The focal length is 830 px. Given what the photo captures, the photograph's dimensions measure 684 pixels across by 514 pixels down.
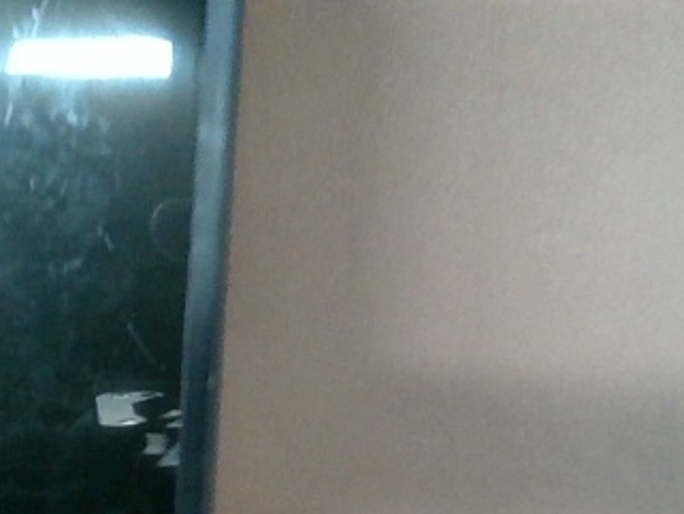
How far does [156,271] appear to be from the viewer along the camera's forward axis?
19.0 centimetres

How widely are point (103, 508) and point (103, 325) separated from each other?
0.045 m

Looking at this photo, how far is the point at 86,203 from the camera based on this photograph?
189mm

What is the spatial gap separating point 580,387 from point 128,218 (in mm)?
113

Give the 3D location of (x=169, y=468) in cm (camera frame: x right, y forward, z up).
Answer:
(-4.1, 19.1, -5.0)

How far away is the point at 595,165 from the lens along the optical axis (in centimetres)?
19.6

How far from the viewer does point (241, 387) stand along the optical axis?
19.3 centimetres

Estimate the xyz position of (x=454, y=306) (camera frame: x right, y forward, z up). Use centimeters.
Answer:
(2.6, 19.6, -1.2)

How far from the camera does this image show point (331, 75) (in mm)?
193

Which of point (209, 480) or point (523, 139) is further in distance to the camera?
point (523, 139)

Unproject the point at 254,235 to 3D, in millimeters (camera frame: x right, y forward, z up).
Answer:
(-20, 193, 5)

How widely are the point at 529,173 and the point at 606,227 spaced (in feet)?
0.072

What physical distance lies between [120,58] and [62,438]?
0.292ft

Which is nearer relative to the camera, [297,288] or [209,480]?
[209,480]

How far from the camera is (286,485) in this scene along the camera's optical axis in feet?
0.638

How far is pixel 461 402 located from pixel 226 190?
102 mm

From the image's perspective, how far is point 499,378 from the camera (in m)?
0.197

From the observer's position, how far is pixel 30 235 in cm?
18.8

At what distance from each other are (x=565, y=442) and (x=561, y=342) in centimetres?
2.4

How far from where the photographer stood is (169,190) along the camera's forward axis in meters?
0.189
